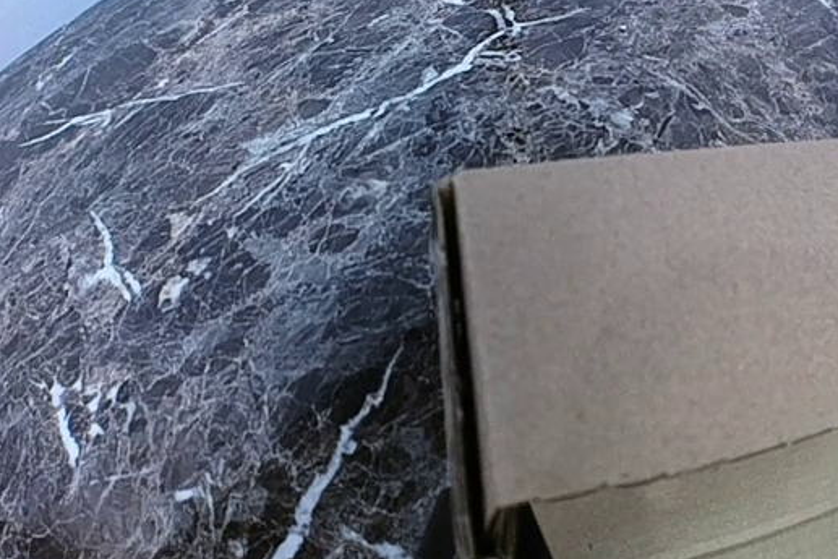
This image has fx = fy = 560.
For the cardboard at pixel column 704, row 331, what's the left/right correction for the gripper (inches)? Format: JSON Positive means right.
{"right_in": 0.9}
